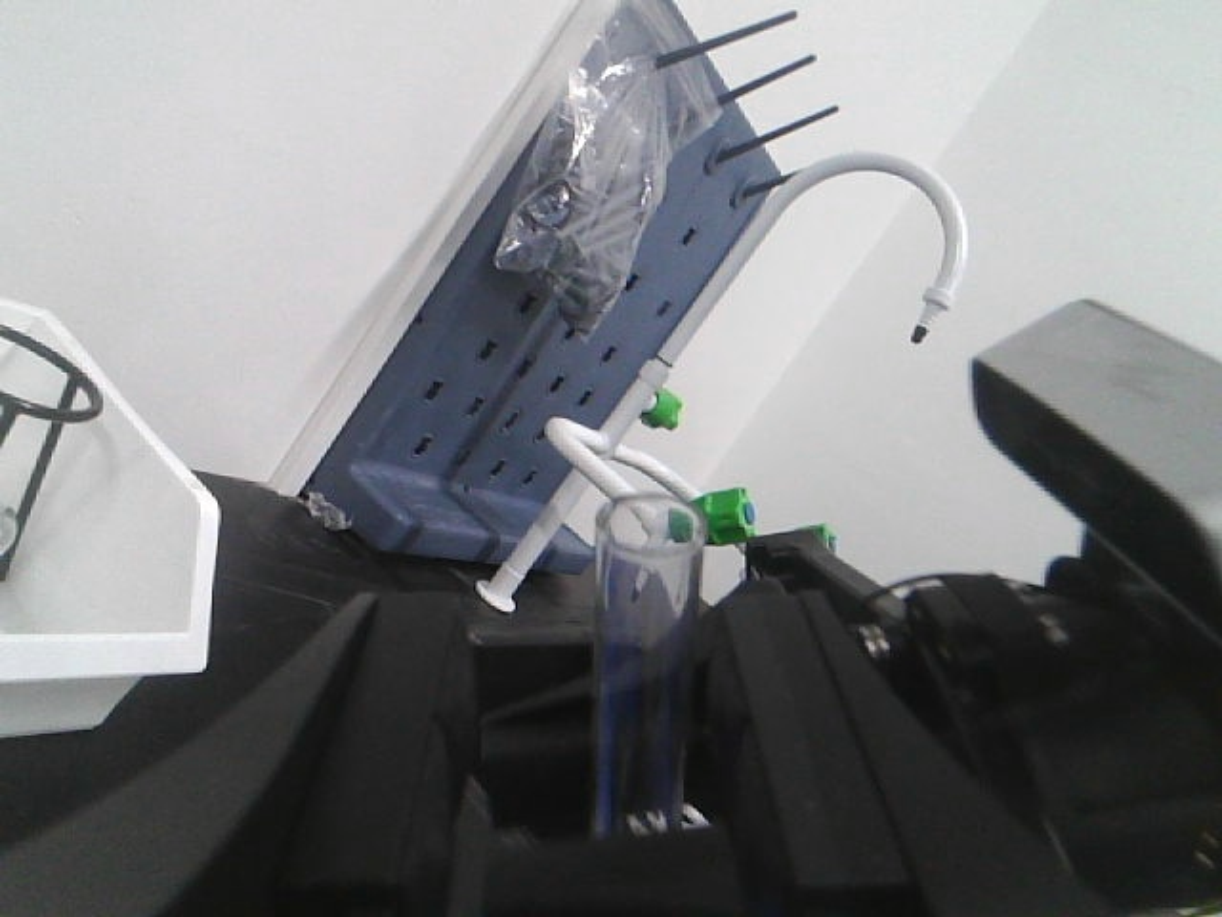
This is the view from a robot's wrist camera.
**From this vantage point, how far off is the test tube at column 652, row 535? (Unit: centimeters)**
12.4 cm

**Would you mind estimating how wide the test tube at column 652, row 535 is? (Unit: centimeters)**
1.3 cm

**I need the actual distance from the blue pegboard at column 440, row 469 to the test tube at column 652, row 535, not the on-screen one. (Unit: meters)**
0.817 m

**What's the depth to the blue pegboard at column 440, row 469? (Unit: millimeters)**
926 mm

